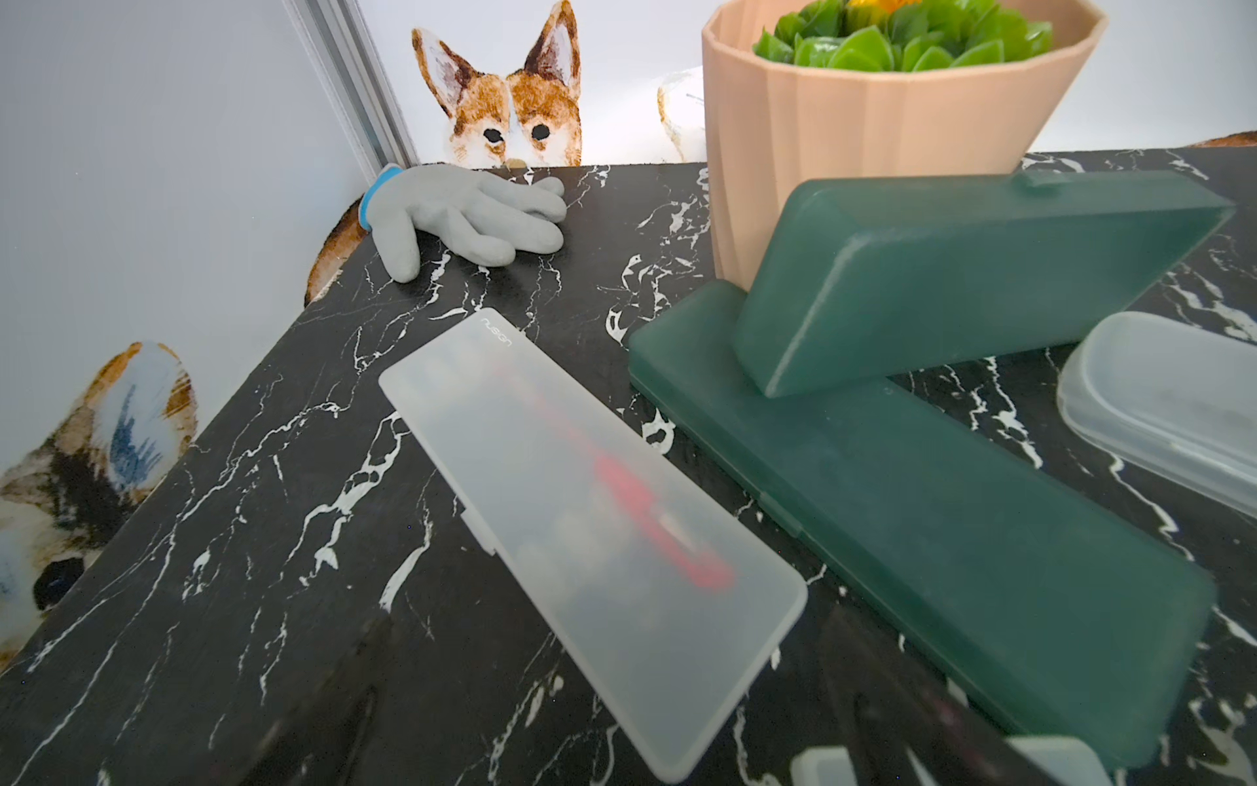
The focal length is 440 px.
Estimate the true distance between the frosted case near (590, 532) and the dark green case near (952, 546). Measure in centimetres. Around 11.7cm.
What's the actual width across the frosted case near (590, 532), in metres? Around 0.068m.
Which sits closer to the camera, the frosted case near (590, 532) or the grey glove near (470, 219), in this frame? The frosted case.
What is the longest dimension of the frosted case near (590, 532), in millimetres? Around 192mm.
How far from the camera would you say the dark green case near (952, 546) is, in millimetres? Around 138mm.
